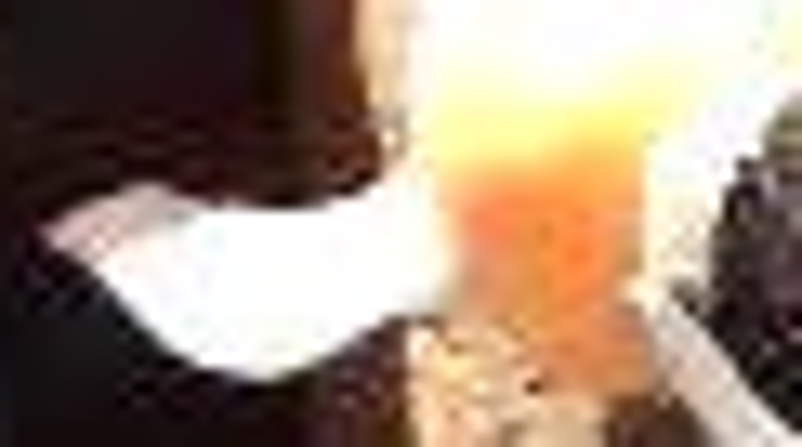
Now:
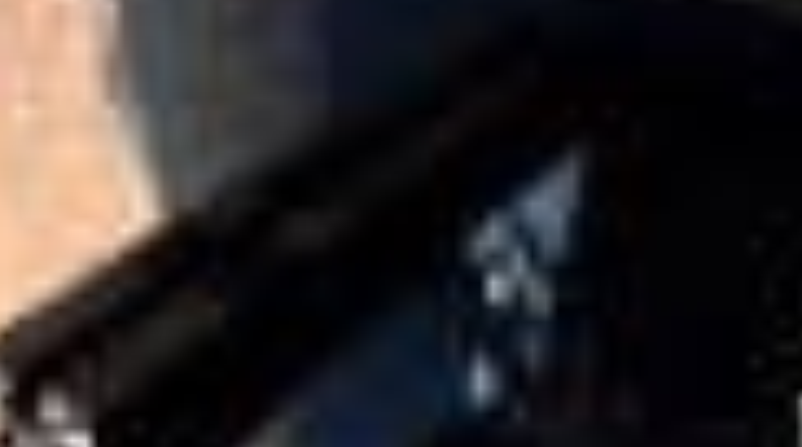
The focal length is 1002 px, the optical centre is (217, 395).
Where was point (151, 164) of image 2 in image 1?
out of view
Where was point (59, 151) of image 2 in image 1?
out of view
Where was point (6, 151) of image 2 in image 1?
out of view
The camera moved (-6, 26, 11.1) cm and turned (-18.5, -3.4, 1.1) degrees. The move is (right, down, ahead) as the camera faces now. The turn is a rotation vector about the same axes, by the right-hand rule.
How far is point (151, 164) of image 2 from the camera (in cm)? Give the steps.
In image 1: out of view, so can't triangulate
Depth ≈ 115.6 cm
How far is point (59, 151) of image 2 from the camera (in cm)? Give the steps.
In image 1: out of view, so can't triangulate
Depth ≈ 124.4 cm
